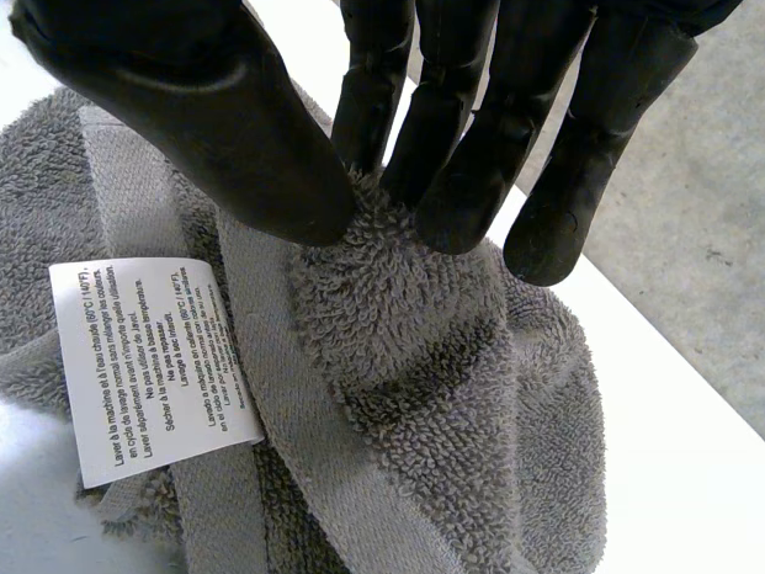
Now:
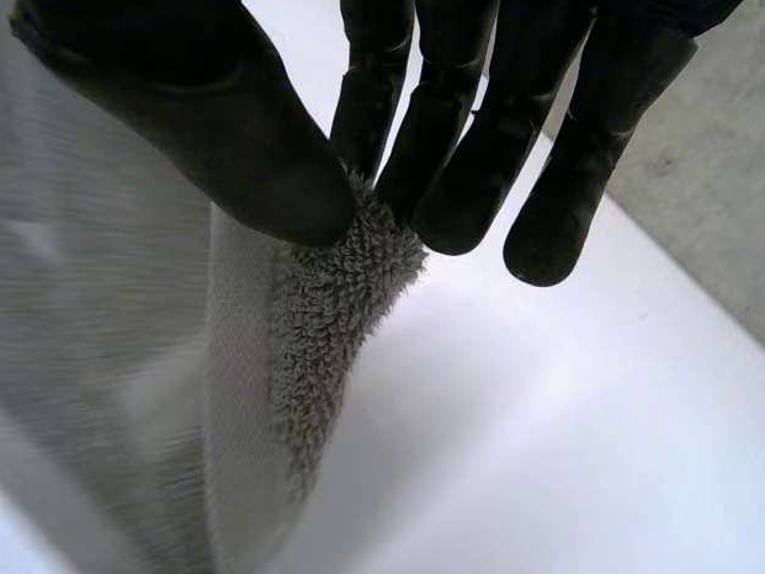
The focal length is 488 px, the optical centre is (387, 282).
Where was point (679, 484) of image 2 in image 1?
[629, 450]
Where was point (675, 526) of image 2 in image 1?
[636, 492]
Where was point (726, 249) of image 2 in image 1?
[623, 236]
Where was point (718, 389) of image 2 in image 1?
[635, 362]
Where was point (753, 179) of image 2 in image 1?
[646, 170]
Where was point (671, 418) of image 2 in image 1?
[609, 387]
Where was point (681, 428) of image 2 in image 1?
[618, 397]
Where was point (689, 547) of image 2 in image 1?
[650, 511]
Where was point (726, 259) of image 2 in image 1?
[623, 245]
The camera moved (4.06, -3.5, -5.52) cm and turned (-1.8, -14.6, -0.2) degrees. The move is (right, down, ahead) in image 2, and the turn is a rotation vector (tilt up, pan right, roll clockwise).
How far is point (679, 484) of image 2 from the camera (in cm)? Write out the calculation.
Same point in image 1: (629, 450)
Lens distortion: small
Corrected for the turn = (629, 450) rotated by (1.8, 14.6, 0.2) degrees = (806, 463)
Parallax in x = 806 - 679 = 127 px
Pixels from centre = 806 - 387 = 419 px
Depth = (focal length * move right - pixels from centre * move ahead) / parallax = (488 * 4.06 - 419 * (-5.52)) / 127 = (1981.28 - (-2312.88)) / 127 = 4294.16 / 127 = 33.8 cm
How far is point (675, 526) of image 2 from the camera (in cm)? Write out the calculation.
Same point in image 1: (636, 492)
Lens distortion: small
Corrected for the turn = (636, 492) rotated by (1.8, 14.6, 0.2) degrees = (814, 513)
Parallax in x = 814 - 675 = 139 px
Pixels from centre = 814 - 387 = 427 px
Depth = (focal length * move right - pixels from centre * move ahead) / parallax = (488 * 4.06 - 427 * (-5.52)) / 139 = (1981.28 - (-2357.04)) / 139 = 4338.32 / 139 = 31.2 cm
